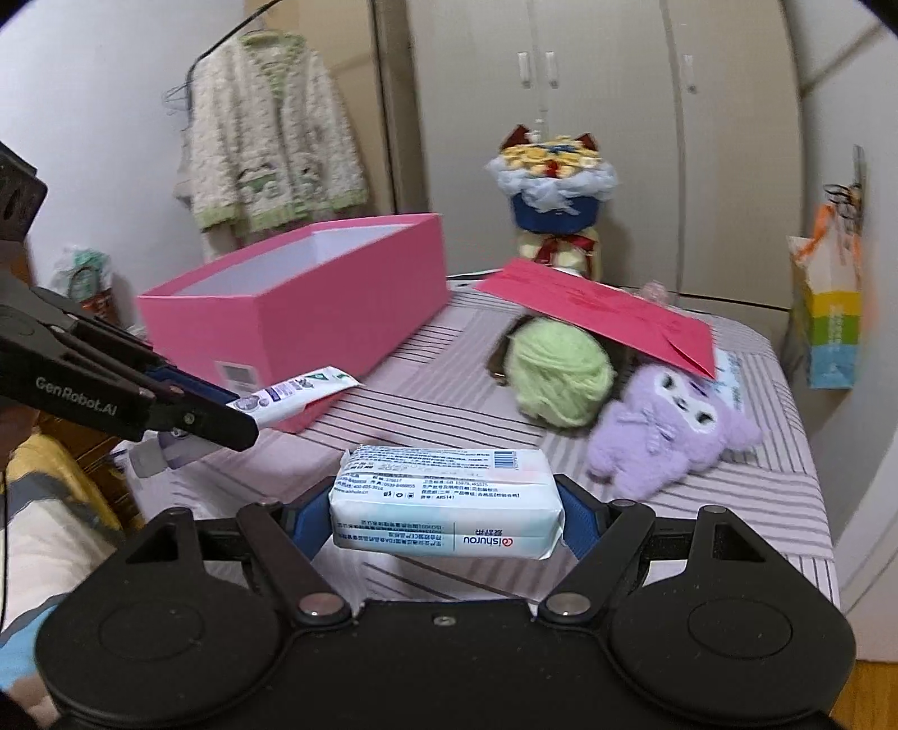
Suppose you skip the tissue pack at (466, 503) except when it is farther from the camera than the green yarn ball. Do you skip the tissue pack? Yes.
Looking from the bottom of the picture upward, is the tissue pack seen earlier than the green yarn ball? Yes.
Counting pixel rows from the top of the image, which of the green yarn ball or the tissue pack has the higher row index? The tissue pack.
